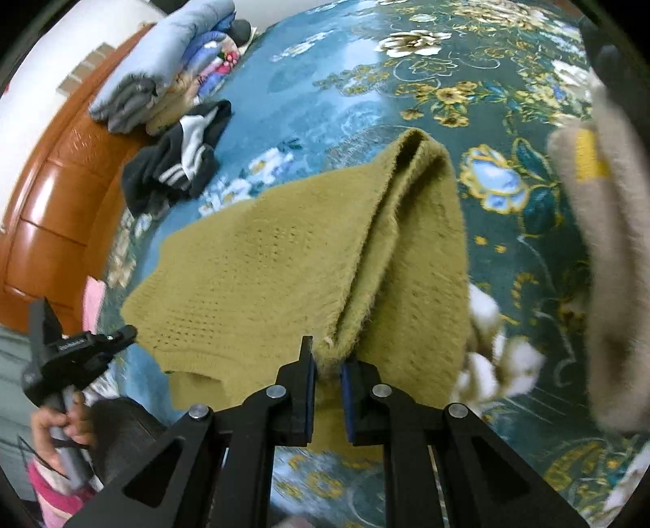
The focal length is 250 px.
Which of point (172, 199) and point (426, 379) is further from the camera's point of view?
point (172, 199)

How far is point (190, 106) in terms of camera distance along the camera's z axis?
66.6cm

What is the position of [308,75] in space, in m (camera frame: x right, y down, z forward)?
(-0.034, -0.436, 0.401)

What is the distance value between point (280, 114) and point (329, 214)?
0.31 metres

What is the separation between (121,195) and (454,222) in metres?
1.16

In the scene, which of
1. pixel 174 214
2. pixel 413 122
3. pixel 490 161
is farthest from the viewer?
pixel 174 214

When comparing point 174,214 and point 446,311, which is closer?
point 446,311

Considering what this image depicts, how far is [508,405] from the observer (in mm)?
136

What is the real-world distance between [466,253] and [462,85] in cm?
26.2

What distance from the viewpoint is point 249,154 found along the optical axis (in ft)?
1.27

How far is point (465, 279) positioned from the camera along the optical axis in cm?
16.6

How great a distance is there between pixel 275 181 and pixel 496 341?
12.74 inches

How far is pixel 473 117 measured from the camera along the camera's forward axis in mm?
208

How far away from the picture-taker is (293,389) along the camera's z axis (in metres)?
0.09

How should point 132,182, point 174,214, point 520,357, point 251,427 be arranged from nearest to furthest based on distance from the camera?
point 251,427 < point 520,357 < point 132,182 < point 174,214

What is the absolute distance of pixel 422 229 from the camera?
0.19 m

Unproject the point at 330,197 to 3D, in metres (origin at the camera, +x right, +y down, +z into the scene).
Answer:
(0.005, -0.080, 0.234)

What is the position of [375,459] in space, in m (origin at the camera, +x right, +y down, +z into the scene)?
(0.044, 0.153, 0.170)

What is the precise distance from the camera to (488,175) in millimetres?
188

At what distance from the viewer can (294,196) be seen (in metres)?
0.25

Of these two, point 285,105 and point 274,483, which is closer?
point 274,483

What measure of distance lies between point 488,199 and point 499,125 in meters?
0.11

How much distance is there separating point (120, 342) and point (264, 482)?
28.8 cm
